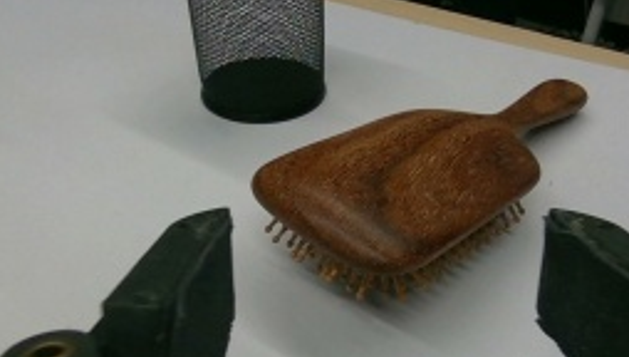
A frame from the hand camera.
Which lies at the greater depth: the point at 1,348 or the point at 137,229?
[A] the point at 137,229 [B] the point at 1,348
A
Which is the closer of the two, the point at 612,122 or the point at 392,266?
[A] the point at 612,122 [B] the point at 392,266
B
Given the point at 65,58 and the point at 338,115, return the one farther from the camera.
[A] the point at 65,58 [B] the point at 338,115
A
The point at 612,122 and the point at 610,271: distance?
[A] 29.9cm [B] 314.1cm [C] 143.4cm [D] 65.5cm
A
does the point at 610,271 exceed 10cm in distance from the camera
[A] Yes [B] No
B
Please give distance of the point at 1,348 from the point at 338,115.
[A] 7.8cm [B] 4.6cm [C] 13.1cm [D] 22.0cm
D
